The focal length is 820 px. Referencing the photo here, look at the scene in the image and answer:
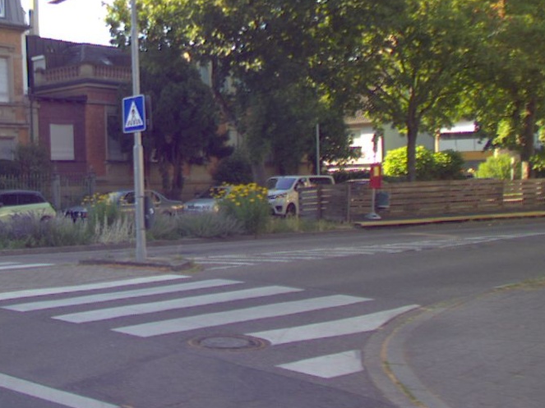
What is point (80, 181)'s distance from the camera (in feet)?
102

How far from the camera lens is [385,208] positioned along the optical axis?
28.0m

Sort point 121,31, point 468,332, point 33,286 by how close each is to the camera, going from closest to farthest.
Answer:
point 468,332 → point 33,286 → point 121,31

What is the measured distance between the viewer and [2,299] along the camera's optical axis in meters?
10.2

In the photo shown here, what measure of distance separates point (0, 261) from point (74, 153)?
18.5 metres

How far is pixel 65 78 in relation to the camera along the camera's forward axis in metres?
35.8

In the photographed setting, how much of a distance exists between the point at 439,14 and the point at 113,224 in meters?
13.1

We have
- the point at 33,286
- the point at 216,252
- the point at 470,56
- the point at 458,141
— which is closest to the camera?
the point at 33,286

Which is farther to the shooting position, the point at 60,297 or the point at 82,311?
the point at 60,297

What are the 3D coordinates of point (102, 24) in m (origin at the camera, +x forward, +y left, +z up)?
(25.54, 5.32, 5.56)

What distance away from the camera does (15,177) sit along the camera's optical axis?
29.5m

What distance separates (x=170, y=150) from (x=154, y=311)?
27.3 meters

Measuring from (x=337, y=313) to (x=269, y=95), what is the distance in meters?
15.3

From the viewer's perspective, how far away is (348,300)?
11011 millimetres

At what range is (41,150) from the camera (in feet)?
101

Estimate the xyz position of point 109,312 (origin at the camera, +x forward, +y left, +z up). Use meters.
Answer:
(9.31, 1.85, -1.22)

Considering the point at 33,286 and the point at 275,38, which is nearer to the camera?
the point at 33,286

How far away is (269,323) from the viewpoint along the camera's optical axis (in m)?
9.04

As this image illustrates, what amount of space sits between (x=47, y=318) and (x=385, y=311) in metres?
4.00

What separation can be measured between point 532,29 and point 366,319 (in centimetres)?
2141

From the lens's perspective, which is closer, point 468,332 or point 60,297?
point 468,332

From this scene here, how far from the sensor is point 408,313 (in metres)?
10.2

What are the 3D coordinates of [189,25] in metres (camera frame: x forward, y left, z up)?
(21.55, 2.16, 4.53)
